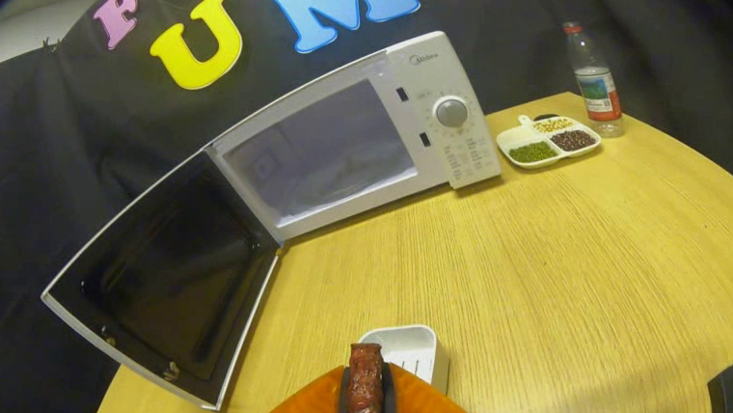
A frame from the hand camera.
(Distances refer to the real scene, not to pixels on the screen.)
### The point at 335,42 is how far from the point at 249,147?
Around 44.0 centimetres

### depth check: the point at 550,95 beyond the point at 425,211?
Yep

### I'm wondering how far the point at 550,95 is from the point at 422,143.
Around 53.2 centimetres

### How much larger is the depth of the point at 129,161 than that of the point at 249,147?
Around 40.9 centimetres

